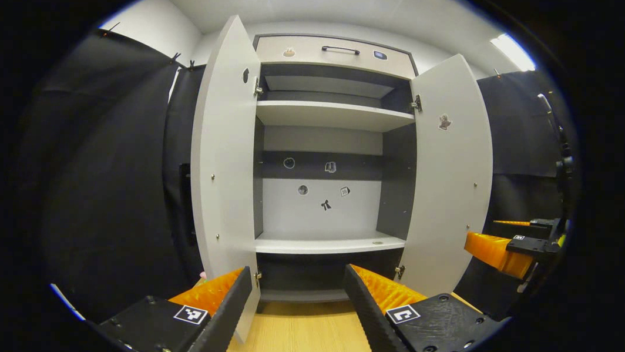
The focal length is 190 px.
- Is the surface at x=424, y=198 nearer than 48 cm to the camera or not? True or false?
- true
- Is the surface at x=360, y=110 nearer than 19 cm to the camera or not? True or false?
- false
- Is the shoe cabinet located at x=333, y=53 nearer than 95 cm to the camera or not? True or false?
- true
